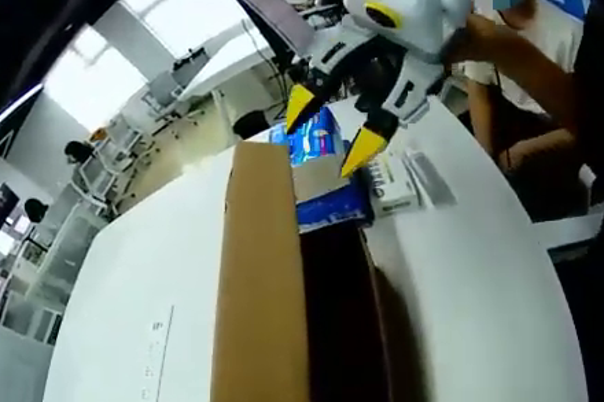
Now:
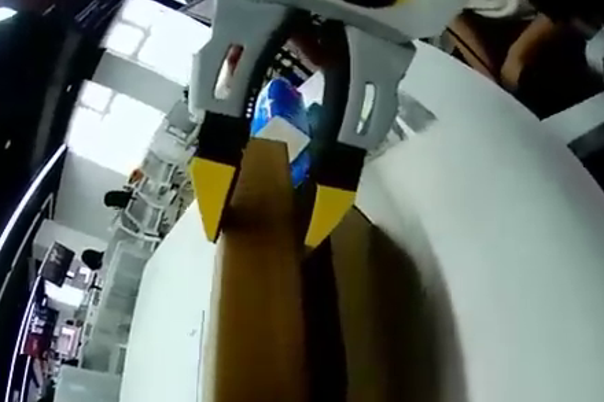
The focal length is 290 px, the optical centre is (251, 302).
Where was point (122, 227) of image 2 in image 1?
[73, 183]
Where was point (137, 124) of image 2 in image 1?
[118, 82]
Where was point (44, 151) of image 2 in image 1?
[21, 85]
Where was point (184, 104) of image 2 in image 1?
[170, 76]
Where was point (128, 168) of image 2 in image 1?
[94, 124]
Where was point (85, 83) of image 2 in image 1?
[85, 27]
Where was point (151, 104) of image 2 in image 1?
[137, 67]
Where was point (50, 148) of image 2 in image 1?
[27, 84]
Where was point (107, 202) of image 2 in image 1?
[69, 154]
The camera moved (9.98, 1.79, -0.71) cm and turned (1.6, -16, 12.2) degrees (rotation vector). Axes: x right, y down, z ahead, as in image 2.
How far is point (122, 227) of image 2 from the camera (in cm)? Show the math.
In image 1: (73, 183)
Lens distortion: too large to triangulate
Depth ~ 308.3 cm
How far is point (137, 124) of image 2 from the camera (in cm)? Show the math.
In image 1: (118, 82)
Lens distortion: too large to triangulate
Depth ~ 398.8 cm
